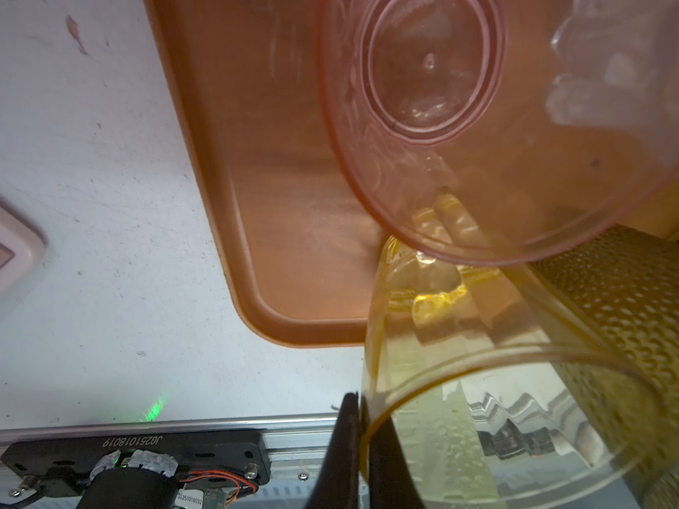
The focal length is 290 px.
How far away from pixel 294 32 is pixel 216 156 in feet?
0.18

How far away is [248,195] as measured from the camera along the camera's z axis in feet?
0.45

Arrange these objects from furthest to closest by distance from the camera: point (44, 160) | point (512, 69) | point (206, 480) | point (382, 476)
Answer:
point (206, 480), point (44, 160), point (512, 69), point (382, 476)

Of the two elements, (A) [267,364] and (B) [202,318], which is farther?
(A) [267,364]

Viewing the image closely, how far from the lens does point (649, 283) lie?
91 mm

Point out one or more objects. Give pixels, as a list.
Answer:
- pink glass (432,70)

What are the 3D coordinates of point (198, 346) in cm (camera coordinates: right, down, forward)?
(-9.1, 5.6, 19.5)

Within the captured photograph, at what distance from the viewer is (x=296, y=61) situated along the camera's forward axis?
0.359 ft

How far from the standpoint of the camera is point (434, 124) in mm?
119

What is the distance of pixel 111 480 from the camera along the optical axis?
0.23 m

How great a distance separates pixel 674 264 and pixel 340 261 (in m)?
0.13

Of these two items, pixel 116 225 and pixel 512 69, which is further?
pixel 116 225

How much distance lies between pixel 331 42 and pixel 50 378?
0.27 meters

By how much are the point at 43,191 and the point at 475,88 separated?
198 mm

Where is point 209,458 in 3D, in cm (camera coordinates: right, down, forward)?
(-10.4, 15.5, 24.2)

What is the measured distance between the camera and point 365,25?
0.10m

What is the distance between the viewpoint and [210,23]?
0.344 ft

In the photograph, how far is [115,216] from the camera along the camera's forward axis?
14.9 cm
